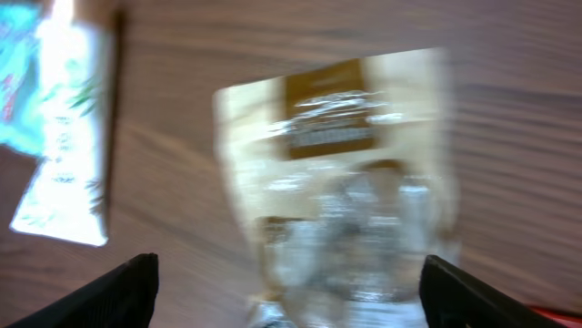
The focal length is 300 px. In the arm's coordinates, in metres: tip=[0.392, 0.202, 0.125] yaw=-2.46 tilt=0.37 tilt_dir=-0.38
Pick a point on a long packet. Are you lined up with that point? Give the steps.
Long packet: at (61, 210)
Where the gripper would land: (321, 189)
Gap right in the image ≈ -0.221 m
Gap up in the image ≈ -0.024 m
Image right, in the arm's axes = (cos(yaw), sin(yaw)) = (cos(-2.46), sin(-2.46)) = (-0.777, -0.630)
Image up, in the arm's axes = (-sin(yaw), cos(yaw)) = (0.630, -0.777)
Move = gap right · image right + gap up · image up = -0.221 · (-0.777, -0.630) + (-0.024) · (0.630, -0.777) = (0.157, 0.158) m
Target = tip + move = (0.392, 0.202) + (0.157, 0.158) = (0.549, 0.360) m
Distance to move = √(0.157² + 0.158²) = 0.223 m
Lined up (within 0.02 m)? 0.223 ≥ 0.02, so no
